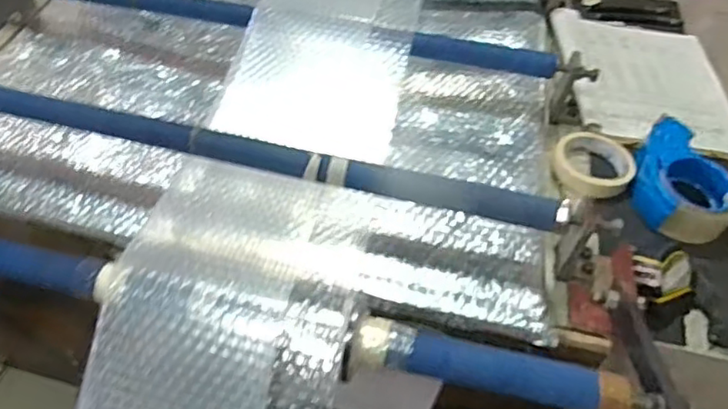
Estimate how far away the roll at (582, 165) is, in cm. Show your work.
Edge pixels: (550, 166), (636, 166)
True span ≈ 11.1 cm
Span in the image = 636 − 550 = 86 px
Focal length ≈ 610 px
Distance from the camera = focal length × true span / span in the image = 610 × 11.1 / 86 = 78.7 cm
